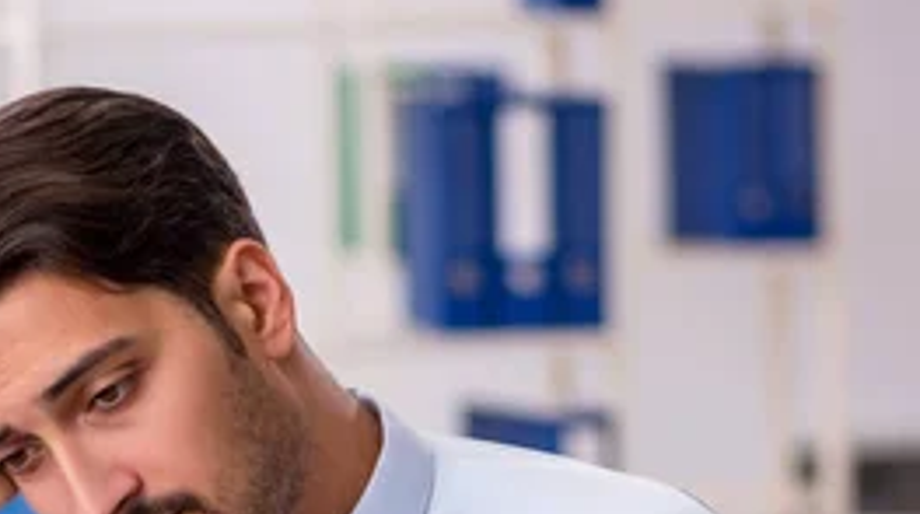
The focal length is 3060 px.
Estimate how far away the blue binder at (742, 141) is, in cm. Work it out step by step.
Endpoints: (743, 62), (743, 245)
Real span: about 33.5 cm
Apparent span = 245 - 62 = 183 px
Distance from the camera = focal length * real span / apparent span = 3060 * 33.5 / 183 = 560.2 cm
